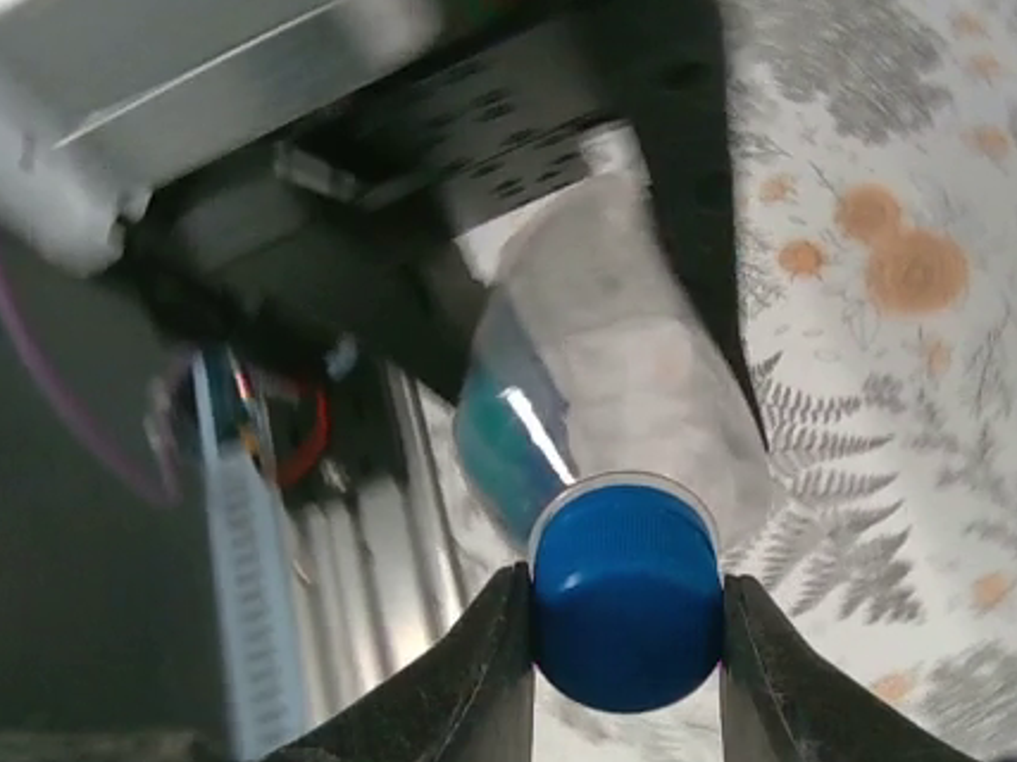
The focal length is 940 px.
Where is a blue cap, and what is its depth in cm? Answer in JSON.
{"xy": [627, 567], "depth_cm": 13.2}
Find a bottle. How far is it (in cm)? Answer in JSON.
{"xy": [610, 456], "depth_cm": 16.2}
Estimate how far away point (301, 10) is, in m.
0.09
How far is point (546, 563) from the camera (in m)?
0.14
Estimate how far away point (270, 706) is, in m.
0.46
